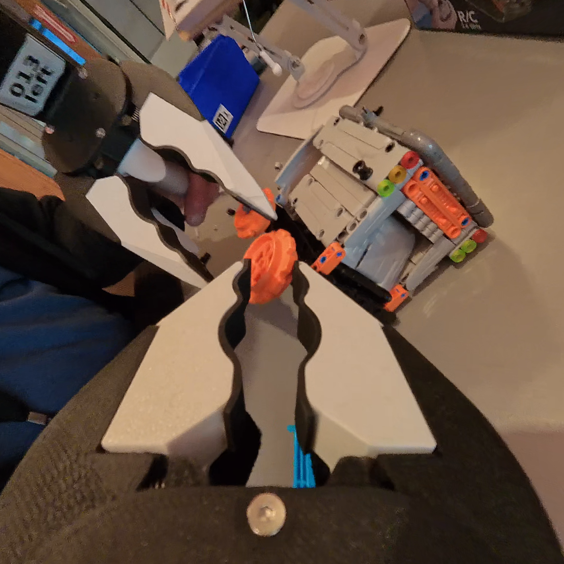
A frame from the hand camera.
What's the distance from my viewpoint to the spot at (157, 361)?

3.1in.

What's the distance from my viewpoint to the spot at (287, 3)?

30.2in.

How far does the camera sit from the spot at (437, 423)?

2.7in.

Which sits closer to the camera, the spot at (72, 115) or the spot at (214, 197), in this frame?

The spot at (72, 115).

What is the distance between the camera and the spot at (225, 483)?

9.5in.

